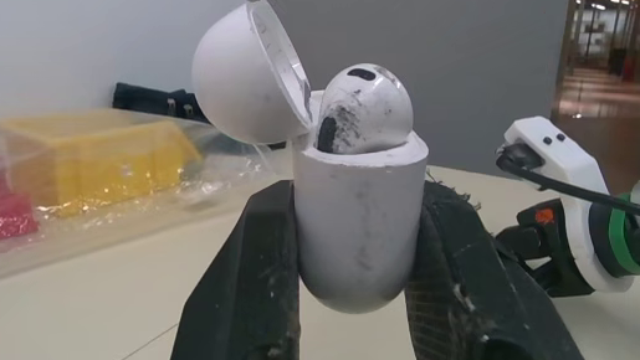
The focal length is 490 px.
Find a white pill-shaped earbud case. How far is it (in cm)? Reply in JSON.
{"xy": [361, 158], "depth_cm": 7.0}
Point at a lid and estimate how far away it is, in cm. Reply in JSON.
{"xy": [247, 72], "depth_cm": 7.0}
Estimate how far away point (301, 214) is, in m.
0.08
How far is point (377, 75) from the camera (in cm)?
7.5
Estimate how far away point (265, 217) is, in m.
0.08
